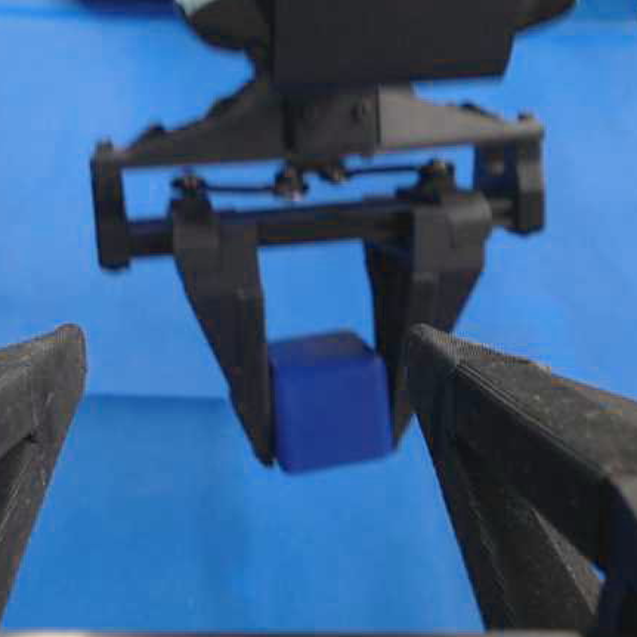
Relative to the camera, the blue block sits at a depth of 30.0 cm.
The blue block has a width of 3.6 cm.
